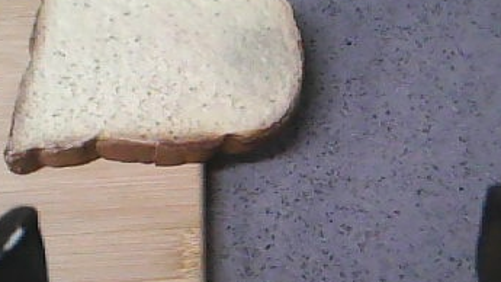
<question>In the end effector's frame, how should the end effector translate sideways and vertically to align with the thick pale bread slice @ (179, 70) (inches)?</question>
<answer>1.6 in left and 2.4 in down</answer>
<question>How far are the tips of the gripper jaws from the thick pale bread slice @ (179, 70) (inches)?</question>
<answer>9.5 in</answer>
